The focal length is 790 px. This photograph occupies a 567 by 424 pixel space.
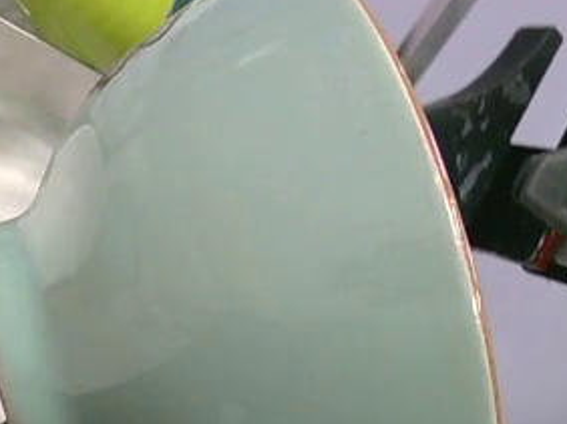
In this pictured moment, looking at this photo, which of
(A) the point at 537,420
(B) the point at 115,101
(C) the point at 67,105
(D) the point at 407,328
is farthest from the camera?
(A) the point at 537,420

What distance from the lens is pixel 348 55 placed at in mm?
103

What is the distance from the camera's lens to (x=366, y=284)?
0.311 feet

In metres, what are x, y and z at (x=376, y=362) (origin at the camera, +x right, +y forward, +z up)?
(0.011, 0.095, -0.018)

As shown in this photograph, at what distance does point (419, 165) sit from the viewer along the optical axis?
9.6 cm

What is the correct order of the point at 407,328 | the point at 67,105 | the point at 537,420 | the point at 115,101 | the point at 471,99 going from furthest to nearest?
the point at 537,420, the point at 67,105, the point at 471,99, the point at 115,101, the point at 407,328

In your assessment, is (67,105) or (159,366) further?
(67,105)

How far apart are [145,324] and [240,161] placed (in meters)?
0.024

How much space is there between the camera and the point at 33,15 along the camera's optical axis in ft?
1.203

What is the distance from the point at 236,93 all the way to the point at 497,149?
252 mm

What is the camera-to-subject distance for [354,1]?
0.354 ft

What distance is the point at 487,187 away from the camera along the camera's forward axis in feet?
1.111

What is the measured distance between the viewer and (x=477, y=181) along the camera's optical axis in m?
0.335

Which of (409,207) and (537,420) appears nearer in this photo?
(409,207)

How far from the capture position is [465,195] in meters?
0.332

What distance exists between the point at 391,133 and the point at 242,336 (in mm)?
31

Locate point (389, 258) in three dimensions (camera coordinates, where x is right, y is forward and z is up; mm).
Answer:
(13, 95, -6)

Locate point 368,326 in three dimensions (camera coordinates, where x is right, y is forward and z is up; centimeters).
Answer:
(1.0, 9.5, -1.4)

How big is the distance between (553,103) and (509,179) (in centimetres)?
36.6

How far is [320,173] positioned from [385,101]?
1.2cm

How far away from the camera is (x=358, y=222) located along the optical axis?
9.6 centimetres

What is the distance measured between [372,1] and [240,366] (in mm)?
639

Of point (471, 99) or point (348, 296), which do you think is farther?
point (471, 99)
